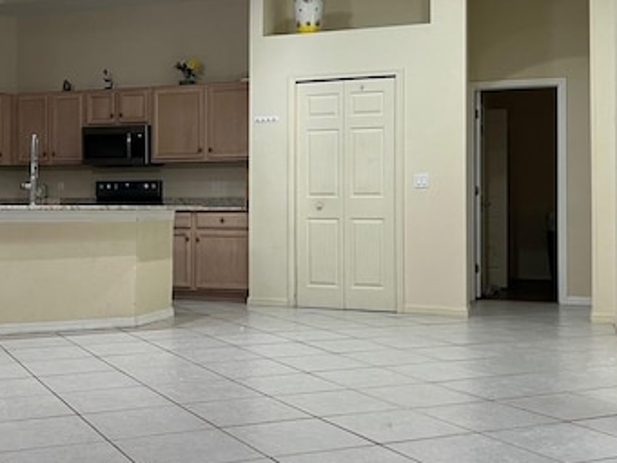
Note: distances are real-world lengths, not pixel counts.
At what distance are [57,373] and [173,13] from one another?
18.0 feet

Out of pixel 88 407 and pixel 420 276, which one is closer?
pixel 88 407

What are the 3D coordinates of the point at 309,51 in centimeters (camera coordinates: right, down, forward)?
(0, -163, 749)

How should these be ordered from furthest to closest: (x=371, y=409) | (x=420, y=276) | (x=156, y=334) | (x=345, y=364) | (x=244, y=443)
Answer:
(x=420, y=276) > (x=156, y=334) > (x=345, y=364) > (x=371, y=409) > (x=244, y=443)

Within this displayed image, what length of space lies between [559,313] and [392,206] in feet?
5.74

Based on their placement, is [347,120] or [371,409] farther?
[347,120]

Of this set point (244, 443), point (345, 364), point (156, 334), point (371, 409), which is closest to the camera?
point (244, 443)

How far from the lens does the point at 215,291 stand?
811 cm

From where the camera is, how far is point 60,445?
10.1 ft

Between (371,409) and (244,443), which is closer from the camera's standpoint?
(244,443)

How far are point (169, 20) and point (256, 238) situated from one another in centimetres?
284

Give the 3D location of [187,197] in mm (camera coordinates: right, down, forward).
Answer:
(-1295, -369, 8784)

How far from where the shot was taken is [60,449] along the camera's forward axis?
9.93 feet

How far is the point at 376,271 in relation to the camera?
293 inches

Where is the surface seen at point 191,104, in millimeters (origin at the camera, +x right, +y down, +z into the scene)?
(-1201, -1304, 8370)

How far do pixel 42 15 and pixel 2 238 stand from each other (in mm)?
4487

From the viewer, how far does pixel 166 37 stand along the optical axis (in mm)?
8908

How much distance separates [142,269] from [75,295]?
56 centimetres

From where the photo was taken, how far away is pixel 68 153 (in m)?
8.74

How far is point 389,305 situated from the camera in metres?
7.42

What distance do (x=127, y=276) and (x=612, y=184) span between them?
382cm

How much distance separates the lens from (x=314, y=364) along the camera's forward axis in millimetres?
4853

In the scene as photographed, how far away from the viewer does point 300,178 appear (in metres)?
7.61
